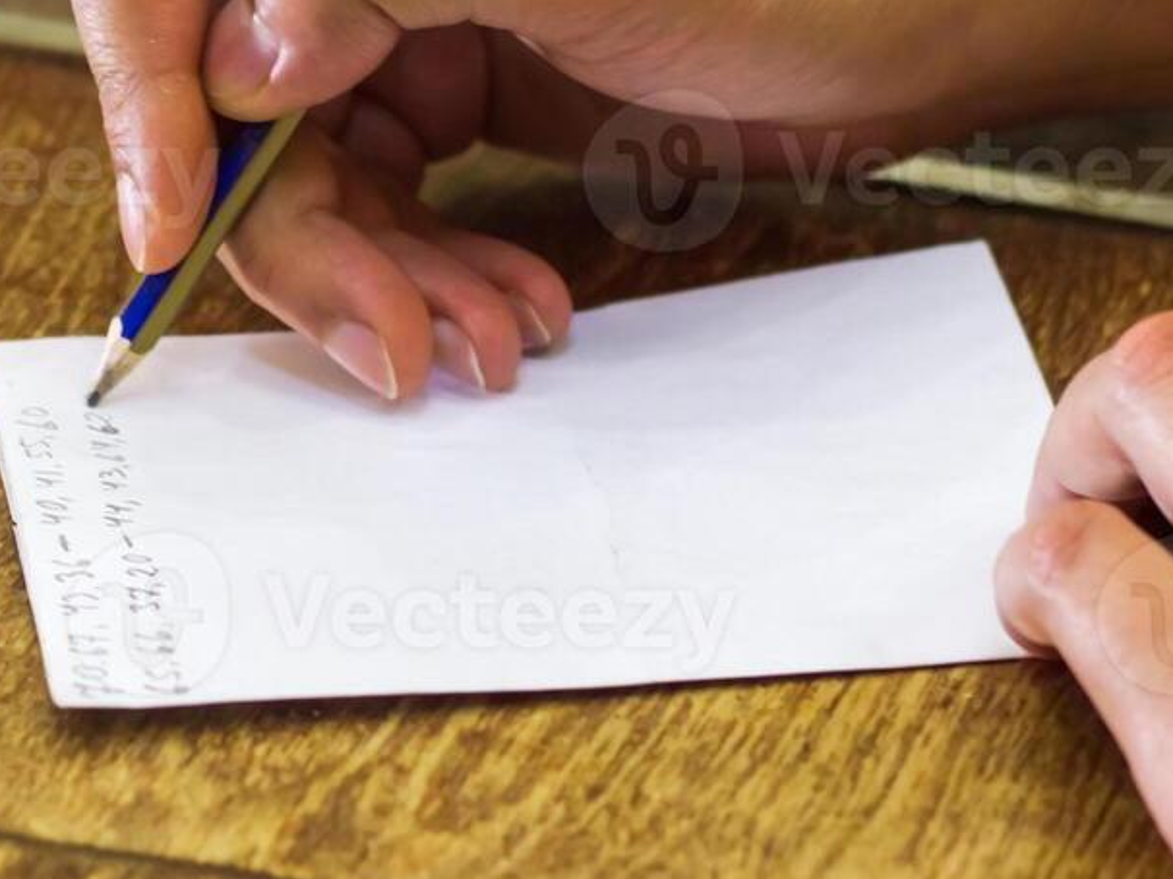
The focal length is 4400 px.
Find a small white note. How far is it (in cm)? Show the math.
Pixel: (535, 502)
Endpoints: (22, 545), (1038, 442)
Apparent span = √((1038 - 22)² + (545 - 442)²) = 1021 px
Physical span ≈ 14.7 cm
Distance from the camera = focal length × physical span / apparent span = 4400 × 14.7 / 1021 = 63.3 cm
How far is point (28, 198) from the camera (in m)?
0.70
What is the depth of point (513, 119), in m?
0.71
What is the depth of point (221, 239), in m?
0.66
